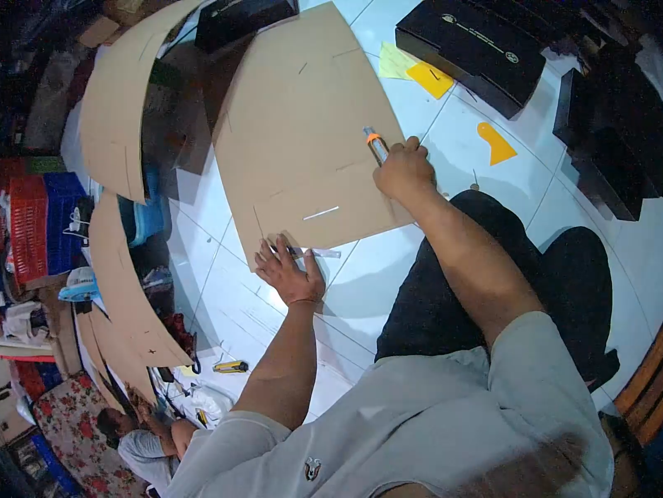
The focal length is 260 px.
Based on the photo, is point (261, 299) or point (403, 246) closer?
point (403, 246)

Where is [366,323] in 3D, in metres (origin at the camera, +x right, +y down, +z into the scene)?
(0.076, 0.161, 0.537)

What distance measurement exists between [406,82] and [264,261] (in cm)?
51.6

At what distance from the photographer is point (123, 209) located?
52.3 centimetres

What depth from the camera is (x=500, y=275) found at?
0.276 meters

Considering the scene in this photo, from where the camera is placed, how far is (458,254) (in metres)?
0.313

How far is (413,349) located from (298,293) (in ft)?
0.854

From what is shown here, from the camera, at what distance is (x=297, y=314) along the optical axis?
510mm

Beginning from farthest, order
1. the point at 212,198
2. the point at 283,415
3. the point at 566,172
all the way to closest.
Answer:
the point at 212,198
the point at 566,172
the point at 283,415

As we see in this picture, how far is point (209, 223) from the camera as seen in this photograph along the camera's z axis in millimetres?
620

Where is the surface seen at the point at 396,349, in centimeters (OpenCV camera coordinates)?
(12.7, 19.6, 46.3)

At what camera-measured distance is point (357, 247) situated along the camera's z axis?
54.3cm

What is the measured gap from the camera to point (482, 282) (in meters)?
0.284

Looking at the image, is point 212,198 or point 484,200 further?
point 212,198

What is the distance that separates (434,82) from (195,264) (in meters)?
0.767

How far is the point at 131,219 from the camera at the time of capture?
1.728 feet

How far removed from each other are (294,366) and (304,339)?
7.5cm

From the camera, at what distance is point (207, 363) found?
697 millimetres

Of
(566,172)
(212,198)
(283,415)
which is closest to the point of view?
(283,415)

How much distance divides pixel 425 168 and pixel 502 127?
0.822ft

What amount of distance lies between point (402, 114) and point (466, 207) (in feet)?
0.782

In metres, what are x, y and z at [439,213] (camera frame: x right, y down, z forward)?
(0.154, -0.051, 0.342)

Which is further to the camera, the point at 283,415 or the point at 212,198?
the point at 212,198
